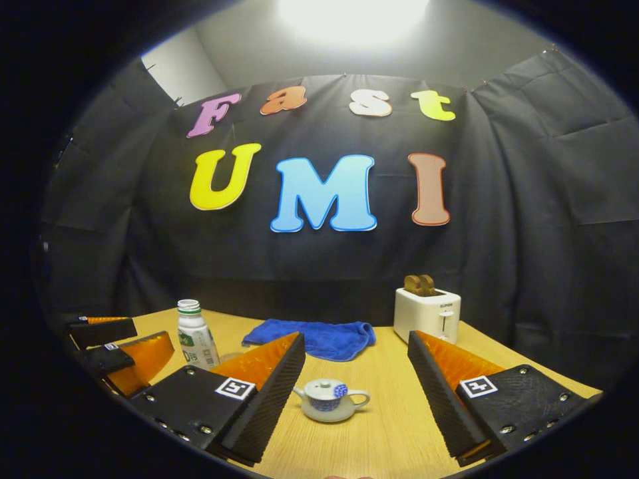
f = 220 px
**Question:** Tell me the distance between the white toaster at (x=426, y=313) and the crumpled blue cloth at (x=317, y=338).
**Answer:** Approximately 29.8 cm.

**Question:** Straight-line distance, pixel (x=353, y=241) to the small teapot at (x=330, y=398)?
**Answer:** approx 58.6 cm

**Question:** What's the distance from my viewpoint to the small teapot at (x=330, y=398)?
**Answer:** 19.7 cm or so.

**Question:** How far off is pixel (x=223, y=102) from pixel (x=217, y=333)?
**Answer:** It's about 131.6 cm.

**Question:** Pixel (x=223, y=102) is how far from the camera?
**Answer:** It's roughly 91.7 cm from the lens.

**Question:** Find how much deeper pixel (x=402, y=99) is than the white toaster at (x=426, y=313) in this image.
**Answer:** It's 37.1 cm deeper.

